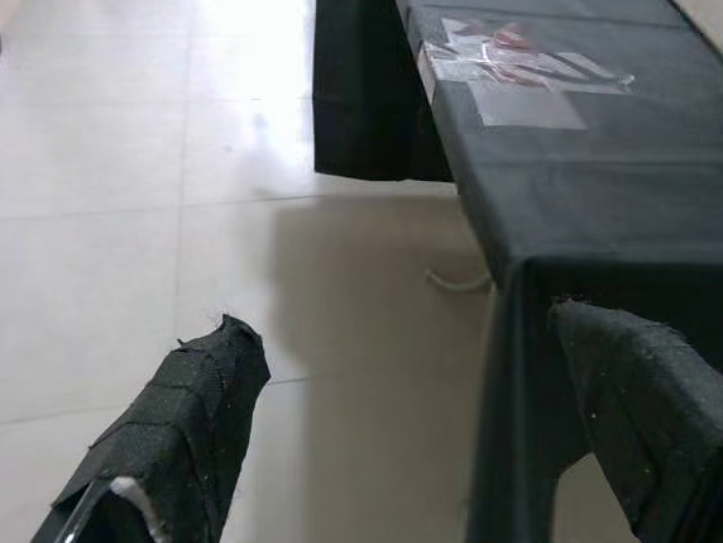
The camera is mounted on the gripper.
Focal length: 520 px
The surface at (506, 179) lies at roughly 26 centimetres from the camera.
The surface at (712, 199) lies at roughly 25 centimetres from the camera.
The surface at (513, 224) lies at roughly 23 centimetres from the camera.
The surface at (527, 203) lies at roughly 25 centimetres from the camera.
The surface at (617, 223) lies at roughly 24 centimetres from the camera.
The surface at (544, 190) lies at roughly 25 centimetres from the camera.
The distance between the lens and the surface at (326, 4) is 82 centimetres.
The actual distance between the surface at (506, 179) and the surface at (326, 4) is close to 69 centimetres.
